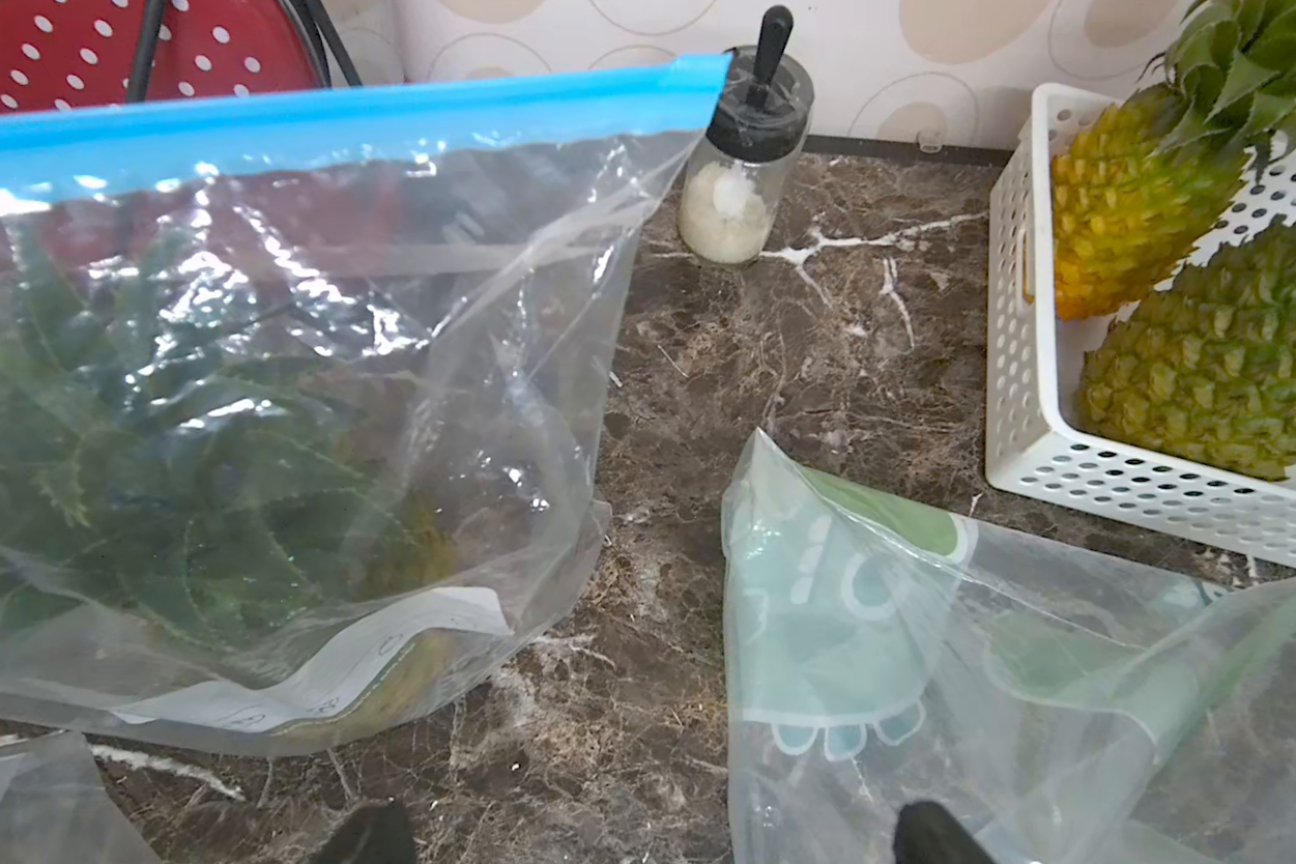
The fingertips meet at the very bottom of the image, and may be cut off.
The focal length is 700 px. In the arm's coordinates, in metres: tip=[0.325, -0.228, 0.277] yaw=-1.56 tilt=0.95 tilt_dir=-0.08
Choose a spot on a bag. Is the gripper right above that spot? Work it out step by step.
Bag: pixel (133, 405)
Where the gripper would land: (576, 832)
Gap right in the image ≈ -0.089 m
Gap up in the image ≈ 0.064 m
Image right, in the arm's axes = (cos(yaw), sin(yaw)) = (cos(-1.56), sin(-1.56)) = (0.011, -1.000)
Image up, in the arm's axes = (-sin(yaw), cos(yaw)) = (1.000, 0.011)
Move = gap right · image right + gap up · image up = -0.089 · (0.011, -1.000) + 0.064 · (1.000, 0.011) = (0.063, 0.090) m
Target = tip + move = (0.325, -0.228) + (0.063, 0.090) = (0.388, -0.138) m
Distance to move = √(0.063² + 0.090²) = 0.110 m
Lined up (within 0.02 m)? 0.110 ≥ 0.02, so no
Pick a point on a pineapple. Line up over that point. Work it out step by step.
Pineapple: pixel (1148, 176)
Where the gripper would land: (576, 832)
Gap right in the image ≈ 0.298 m
Gap up in the image ≈ 0.301 m
Image right, in the arm's axes = (cos(yaw), sin(yaw)) = (cos(-1.56), sin(-1.56)) = (0.011, -1.000)
Image up, in the arm's axes = (-sin(yaw), cos(yaw)) = (1.000, 0.011)
Move = gap right · image right + gap up · image up = 0.298 · (0.011, -1.000) + 0.301 · (1.000, 0.011) = (0.304, -0.295) m
Target = tip + move = (0.325, -0.228) + (0.304, -0.295) = (0.629, -0.523) m
Distance to move = √(0.304² + (-0.295)²) = 0.424 m
Lined up before moving (within 0.02 m)? 0.424 ≥ 0.02, so no
